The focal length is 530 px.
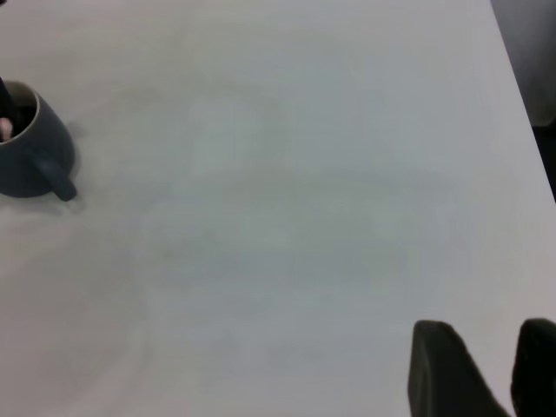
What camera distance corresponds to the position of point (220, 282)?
0.515 metres

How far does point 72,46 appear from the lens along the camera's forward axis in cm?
66.4

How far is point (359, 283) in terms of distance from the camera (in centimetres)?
52.1

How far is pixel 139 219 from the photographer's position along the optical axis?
1.793ft

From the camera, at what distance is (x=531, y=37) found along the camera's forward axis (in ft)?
3.817

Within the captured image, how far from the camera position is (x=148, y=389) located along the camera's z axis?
46.3 cm

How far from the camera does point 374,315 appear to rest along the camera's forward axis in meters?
0.505

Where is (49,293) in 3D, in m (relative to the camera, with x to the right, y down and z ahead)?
(-0.212, 0.076, 0.504)

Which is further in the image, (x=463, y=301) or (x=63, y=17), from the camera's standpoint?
(x=63, y=17)

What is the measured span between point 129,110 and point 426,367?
0.571m

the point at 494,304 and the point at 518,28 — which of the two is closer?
the point at 494,304

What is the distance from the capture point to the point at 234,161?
0.588 m

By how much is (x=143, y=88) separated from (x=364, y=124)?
0.873 ft

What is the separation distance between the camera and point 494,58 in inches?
26.88

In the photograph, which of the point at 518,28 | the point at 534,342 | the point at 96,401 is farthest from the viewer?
the point at 518,28

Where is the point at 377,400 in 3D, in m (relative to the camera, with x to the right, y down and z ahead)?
(0.091, 0.164, 0.467)

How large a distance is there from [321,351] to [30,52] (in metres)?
0.502

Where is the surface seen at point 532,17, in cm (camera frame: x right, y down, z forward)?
(54.4, -41.0, 111.6)

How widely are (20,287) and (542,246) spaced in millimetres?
520

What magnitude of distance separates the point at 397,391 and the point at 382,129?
0.296m

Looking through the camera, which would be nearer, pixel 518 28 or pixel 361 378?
pixel 361 378

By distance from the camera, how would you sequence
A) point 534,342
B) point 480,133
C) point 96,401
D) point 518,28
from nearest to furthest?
point 534,342 < point 96,401 < point 480,133 < point 518,28

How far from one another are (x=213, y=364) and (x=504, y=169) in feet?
1.251
